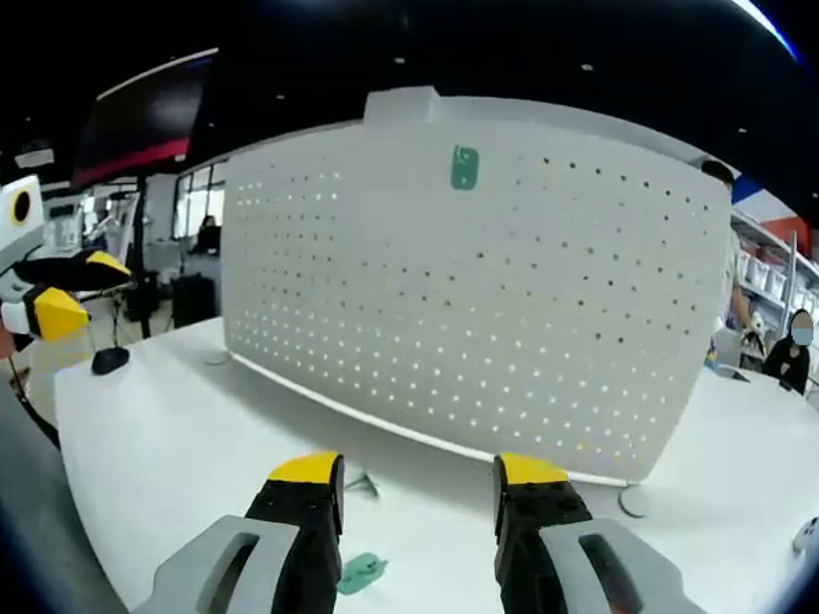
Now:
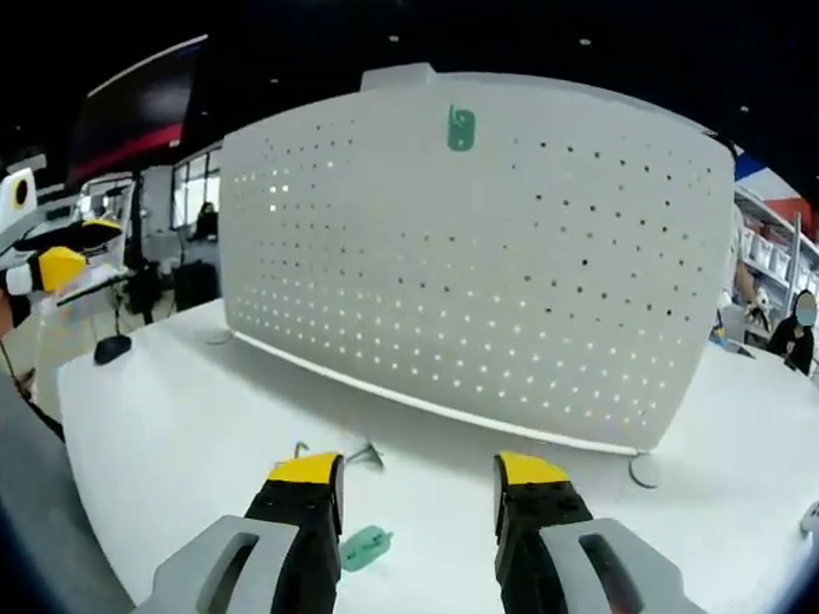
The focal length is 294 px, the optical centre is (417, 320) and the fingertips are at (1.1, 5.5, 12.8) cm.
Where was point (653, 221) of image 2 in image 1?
[648, 261]
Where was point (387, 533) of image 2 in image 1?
[382, 561]
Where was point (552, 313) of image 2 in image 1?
[546, 352]
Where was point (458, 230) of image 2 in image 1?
[457, 270]
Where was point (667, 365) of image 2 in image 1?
[658, 401]
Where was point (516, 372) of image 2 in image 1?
[510, 407]
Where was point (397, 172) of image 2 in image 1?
[399, 208]
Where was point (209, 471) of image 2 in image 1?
[206, 491]
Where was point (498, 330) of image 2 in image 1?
[493, 368]
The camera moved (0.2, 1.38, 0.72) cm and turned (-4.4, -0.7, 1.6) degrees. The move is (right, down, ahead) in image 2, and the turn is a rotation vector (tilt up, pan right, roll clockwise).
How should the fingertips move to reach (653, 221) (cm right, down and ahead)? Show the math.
Match in image 1: (648, 261)
Lens distortion: too large to triangulate
Depth ≈ 19.4 cm
Right of the camera ≈ 21.6 cm
Down from the camera ≈ -9.1 cm
From the fingertips = (right, down, depth) − fingertips = (21.6, -9.1, 19.4) − (1.1, 5.5, 12.8) = (20.5, -14.6, 6.6) cm
If I closed now, would that point be between the fingertips? no
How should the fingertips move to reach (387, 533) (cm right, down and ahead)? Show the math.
Match in image 1: (382, 561)
Lens distortion: too large to triangulate
Depth ≈ 18.8 cm
Right of the camera ≈ -2.4 cm
Down from the camera ≈ 17.0 cm
From the fingertips = (right, down, depth) − fingertips = (-2.4, 17.0, 18.8) − (1.1, 5.5, 12.8) = (-3.5, 11.5, 6.0) cm
If I closed now, would that point be between the fingertips? no
